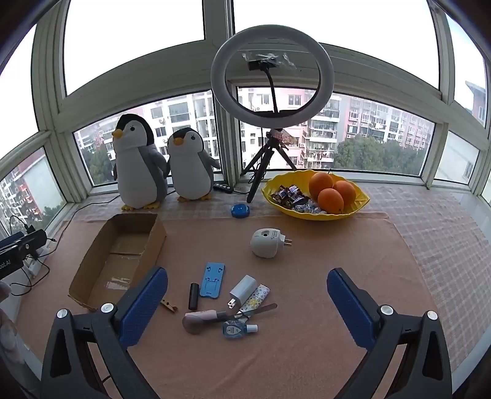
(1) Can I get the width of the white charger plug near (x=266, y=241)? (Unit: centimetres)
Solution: Approximately 6.8 cm.
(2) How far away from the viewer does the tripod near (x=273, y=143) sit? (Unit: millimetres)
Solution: The camera is 470 mm from the tripod near (x=273, y=143).
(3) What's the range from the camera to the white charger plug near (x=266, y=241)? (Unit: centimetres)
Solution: The white charger plug near (x=266, y=241) sits about 36.3 cm away.
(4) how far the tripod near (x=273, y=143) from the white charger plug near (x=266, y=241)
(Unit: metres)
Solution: It comes to 0.263 m.
